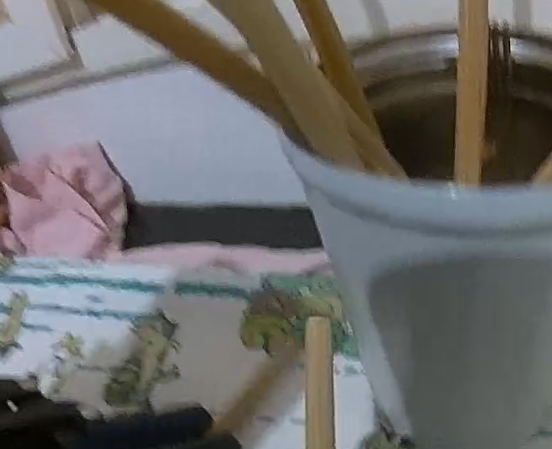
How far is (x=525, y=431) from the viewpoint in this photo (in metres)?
0.138

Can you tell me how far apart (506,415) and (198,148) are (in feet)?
0.736

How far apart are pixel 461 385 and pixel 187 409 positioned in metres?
0.099

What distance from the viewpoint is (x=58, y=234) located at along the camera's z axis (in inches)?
11.61

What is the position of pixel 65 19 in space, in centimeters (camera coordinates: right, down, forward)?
(-13.3, -13.5, 28.9)

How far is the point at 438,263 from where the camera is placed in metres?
0.091

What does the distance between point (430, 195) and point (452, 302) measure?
3.0 cm

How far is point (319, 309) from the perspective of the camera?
21.4 centimetres

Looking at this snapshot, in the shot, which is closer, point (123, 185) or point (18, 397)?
point (18, 397)

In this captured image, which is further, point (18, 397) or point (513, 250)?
point (18, 397)

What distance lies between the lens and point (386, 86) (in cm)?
14.5

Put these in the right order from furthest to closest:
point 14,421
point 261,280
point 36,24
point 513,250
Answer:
point 36,24, point 261,280, point 14,421, point 513,250

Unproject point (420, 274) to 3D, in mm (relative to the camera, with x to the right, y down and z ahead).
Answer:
(28, 9, 96)

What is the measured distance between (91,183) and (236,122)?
0.383 ft

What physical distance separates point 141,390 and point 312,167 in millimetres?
153

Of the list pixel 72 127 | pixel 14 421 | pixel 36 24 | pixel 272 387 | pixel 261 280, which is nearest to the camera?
pixel 14 421

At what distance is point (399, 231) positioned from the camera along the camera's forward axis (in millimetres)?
89

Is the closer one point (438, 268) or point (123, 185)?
point (438, 268)

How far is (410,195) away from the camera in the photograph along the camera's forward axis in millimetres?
80

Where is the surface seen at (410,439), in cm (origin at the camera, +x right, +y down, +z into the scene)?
(4.5, 7.2, 15.8)

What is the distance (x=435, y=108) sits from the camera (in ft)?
0.484

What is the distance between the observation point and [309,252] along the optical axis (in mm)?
257

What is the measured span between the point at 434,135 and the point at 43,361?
0.689 ft
